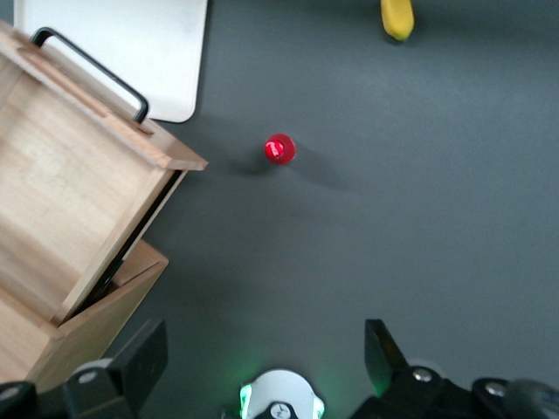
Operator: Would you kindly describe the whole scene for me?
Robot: The view looks down on a dark grey surface, with an open wooden drawer unit on the left and a pale, flat, tray-like item behind it. A small round object sits near the upper middle, and a yellow object is at the top right. Black gripper parts and a white device with green lights appear along the bottom.
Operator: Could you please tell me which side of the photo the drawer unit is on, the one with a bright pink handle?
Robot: The left side, but its handle is black.
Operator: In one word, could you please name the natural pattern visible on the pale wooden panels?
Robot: Grain
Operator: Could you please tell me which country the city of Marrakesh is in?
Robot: It is in Morocco.
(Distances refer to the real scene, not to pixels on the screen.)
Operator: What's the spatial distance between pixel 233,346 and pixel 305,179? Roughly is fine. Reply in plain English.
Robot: It's about 40 cm.
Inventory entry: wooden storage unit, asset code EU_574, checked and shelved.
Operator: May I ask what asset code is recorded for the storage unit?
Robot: The recorded asset code is EU_574.
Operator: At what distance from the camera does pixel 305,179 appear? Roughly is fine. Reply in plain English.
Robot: The camera is 68 cm from pixel 305,179.
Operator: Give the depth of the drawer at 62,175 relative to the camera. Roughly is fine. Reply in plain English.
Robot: About 44 cm from the camera.
